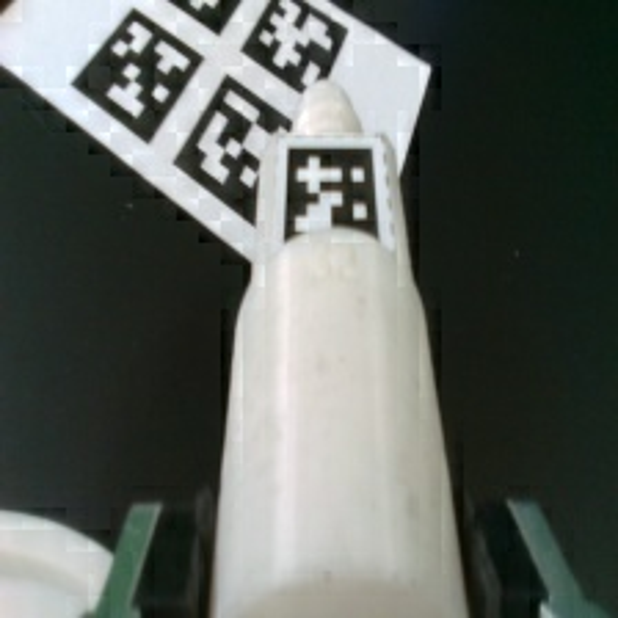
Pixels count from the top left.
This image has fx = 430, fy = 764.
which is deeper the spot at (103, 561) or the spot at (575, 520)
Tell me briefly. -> the spot at (575, 520)
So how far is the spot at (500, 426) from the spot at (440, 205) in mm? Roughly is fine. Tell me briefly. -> Somewhere around 68mm.
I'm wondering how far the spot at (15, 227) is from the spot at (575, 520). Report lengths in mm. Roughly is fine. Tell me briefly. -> 227mm or so.
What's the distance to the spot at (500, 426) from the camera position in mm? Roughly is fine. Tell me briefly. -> Somewhere near 171mm.
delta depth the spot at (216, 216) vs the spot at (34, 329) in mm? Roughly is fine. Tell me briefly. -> It's 29mm farther away.
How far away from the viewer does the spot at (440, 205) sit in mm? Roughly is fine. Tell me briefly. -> About 211mm.
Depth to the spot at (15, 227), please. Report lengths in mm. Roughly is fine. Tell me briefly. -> The depth is 178mm.
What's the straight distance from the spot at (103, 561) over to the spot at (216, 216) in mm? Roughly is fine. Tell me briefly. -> 96mm
